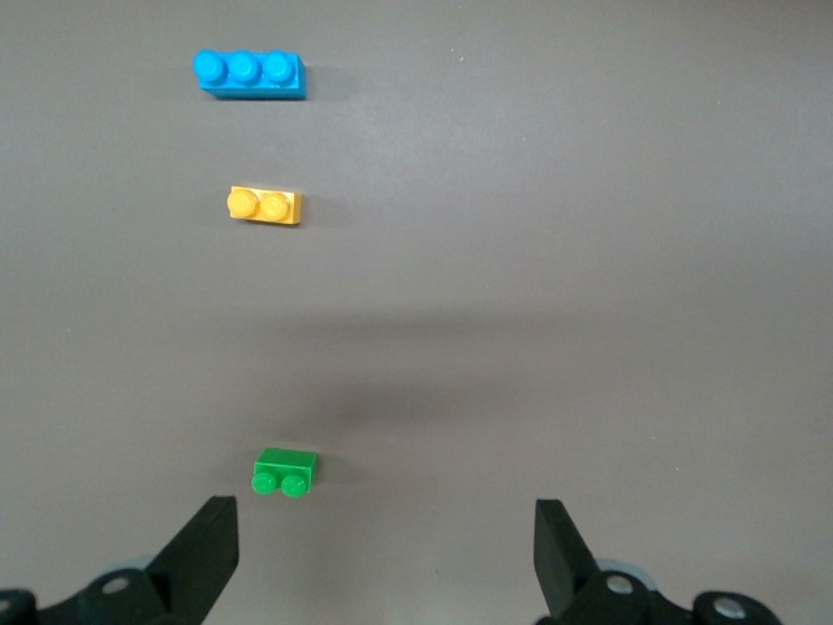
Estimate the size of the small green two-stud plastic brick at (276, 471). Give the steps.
True size ≈ 6.6 cm
Endpoints: (254, 469), (313, 475)
Apparent size = √((313 − 254)² + (475 − 469)²) = 59 px
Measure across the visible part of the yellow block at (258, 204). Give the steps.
True size ≈ 7.0 cm
Endpoints: (227, 201), (300, 209)
Apparent size = √((300 − 227)² + (209 − 201)²) = 73 px
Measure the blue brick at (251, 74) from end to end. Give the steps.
True size ≈ 9.8 cm
Endpoints: (195, 74), (305, 74)
Apparent size = 305 − 195 = 110 px
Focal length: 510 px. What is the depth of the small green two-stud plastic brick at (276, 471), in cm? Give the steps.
Distance from the camera = focal length × true size / apparent size = 510 × 6.6 / 59 = 57.1 cm
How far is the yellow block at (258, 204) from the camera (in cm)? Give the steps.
Distance from the camera = focal length × true size / apparent size = 510 × 7.0 / 73 = 48.9 cm
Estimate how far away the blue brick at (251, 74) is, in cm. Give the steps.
Distance from the camera = focal length × true size / apparent size = 510 × 9.8 / 110 = 45.4 cm
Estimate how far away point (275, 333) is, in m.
0.56
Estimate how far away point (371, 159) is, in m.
0.53
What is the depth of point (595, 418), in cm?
59.3
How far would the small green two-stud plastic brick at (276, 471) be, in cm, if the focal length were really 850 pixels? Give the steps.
Distance from the camera = focal length × true size / apparent size = 850 × 6.6 / 59 = 95.1 cm
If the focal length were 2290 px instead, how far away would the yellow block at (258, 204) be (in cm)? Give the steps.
Distance from the camera = focal length × true size / apparent size = 2290 × 7.0 / 73 = 219.6 cm
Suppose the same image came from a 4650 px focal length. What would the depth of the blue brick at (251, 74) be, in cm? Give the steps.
Distance from the camera = focal length × true size / apparent size = 4650 × 9.8 / 110 = 414.3 cm
